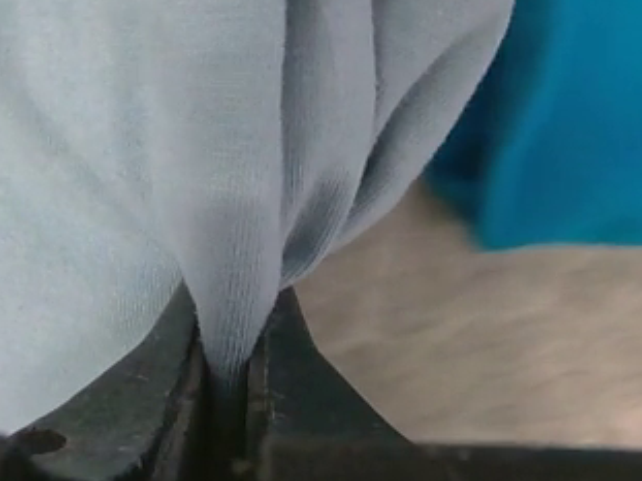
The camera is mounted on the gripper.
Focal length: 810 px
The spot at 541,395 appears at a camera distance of 27.5 centimetres.
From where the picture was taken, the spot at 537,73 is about 21.8 centimetres away.
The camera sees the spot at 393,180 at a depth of 13.3 centimetres.
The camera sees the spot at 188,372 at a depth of 9.7 centimetres.
